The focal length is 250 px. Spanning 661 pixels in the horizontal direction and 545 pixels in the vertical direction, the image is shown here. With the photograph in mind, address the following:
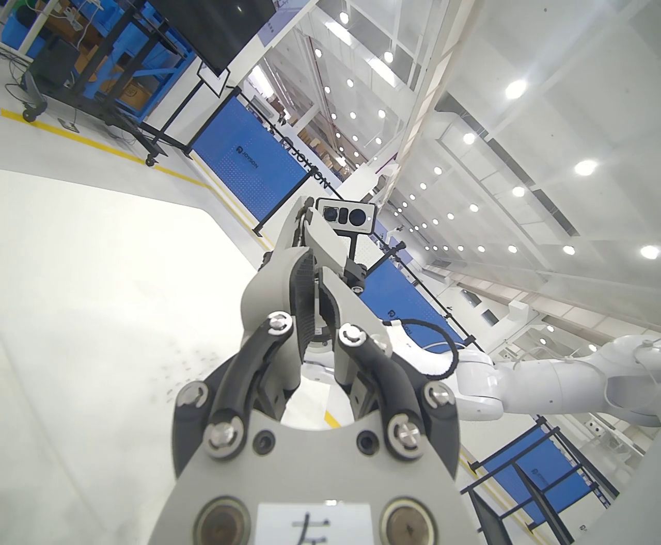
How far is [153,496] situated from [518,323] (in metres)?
7.02

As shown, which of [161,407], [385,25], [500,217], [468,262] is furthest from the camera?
[468,262]

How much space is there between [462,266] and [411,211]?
207.1 centimetres

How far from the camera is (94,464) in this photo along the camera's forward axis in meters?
0.18

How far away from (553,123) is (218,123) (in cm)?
420.3

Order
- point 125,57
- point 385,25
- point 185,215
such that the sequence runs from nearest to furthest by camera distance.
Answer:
point 185,215
point 125,57
point 385,25

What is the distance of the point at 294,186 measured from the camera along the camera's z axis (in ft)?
10.72

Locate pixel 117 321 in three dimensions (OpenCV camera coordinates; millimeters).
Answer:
(-242, 57, 282)

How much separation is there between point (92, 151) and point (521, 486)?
22.503 feet

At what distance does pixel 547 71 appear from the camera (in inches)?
92.04

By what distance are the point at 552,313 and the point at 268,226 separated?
233.17 inches

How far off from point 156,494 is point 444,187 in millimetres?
6466

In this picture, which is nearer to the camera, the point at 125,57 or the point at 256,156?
the point at 125,57

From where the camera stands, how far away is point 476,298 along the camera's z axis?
6.18 metres

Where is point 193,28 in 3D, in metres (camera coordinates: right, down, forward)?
(-0.982, -1.881, 1.739)

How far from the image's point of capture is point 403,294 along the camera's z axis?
326.8cm

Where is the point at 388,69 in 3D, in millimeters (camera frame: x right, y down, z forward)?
(1152, -3501, 4084)

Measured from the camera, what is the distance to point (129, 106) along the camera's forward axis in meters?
2.31

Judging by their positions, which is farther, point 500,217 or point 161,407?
point 500,217

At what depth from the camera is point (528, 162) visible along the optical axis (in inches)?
131.97

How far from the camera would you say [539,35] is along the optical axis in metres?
2.13

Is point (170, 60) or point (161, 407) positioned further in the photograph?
point (170, 60)

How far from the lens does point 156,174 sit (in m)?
2.25
